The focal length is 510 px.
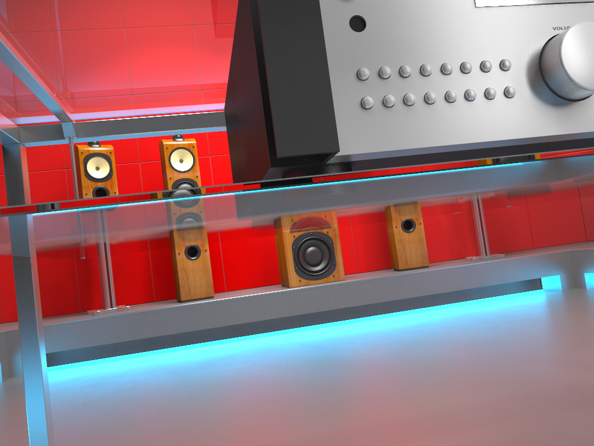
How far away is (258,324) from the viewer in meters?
3.15

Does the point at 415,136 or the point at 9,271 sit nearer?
the point at 415,136

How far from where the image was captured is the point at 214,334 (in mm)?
3100

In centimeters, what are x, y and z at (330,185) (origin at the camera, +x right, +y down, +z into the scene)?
(2, -2, 30)

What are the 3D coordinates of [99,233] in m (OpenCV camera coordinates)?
(-0.16, 0.01, 0.40)

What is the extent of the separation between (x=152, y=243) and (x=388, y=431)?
2.82ft

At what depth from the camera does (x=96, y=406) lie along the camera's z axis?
1.84m

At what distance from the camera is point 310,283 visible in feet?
10.5

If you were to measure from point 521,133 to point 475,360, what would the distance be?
5.29 feet

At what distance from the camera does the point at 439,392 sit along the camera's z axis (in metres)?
1.47

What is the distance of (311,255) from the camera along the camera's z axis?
3.22 metres

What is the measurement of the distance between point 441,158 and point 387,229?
10.9ft

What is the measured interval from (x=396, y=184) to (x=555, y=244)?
441 cm

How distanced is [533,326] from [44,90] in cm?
220

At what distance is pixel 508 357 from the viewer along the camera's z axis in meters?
1.77

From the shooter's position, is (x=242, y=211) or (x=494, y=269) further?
(x=494, y=269)

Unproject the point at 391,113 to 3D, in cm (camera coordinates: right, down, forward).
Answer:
(6, -7, 33)

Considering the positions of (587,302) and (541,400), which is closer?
(541,400)

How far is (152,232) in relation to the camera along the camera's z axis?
1.51 ft

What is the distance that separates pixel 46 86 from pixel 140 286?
3.16m

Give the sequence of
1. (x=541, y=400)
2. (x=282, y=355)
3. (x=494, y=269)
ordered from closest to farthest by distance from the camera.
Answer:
(x=541, y=400) → (x=282, y=355) → (x=494, y=269)

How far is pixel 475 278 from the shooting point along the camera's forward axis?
3.22 meters

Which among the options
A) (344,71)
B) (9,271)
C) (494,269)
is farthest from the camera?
(9,271)
